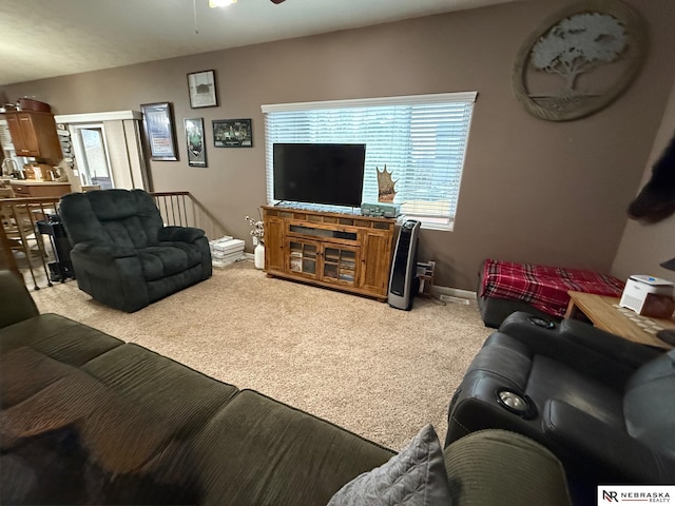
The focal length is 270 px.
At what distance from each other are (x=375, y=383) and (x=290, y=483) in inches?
41.1

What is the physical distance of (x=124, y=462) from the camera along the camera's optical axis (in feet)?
2.00

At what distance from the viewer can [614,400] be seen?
3.77ft

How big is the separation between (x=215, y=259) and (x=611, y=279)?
163 inches

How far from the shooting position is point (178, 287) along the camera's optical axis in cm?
279

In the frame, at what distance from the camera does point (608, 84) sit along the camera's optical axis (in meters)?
2.11

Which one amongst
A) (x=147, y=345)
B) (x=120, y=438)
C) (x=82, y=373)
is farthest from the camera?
(x=147, y=345)

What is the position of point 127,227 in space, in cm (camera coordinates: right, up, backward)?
(-224, 27, -291)

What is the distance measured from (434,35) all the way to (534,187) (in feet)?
5.39

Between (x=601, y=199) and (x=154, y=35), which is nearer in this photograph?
(x=601, y=199)

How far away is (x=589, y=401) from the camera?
3.67 feet

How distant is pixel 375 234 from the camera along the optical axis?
106 inches

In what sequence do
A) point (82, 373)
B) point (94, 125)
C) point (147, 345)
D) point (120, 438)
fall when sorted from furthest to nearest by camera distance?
1. point (94, 125)
2. point (147, 345)
3. point (82, 373)
4. point (120, 438)

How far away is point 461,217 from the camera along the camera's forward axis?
2.77 m

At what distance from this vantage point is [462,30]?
7.80ft

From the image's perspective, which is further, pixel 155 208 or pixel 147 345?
pixel 155 208

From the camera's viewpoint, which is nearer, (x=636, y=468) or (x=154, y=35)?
(x=636, y=468)

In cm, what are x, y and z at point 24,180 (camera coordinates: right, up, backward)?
(-597, 138, -522)

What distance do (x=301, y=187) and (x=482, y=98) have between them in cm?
193

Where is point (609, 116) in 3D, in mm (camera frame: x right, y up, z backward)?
(2155, 1084, -2172)

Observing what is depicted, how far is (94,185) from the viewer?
5.05 meters

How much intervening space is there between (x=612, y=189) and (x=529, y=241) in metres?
0.70

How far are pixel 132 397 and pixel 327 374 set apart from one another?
3.56 feet
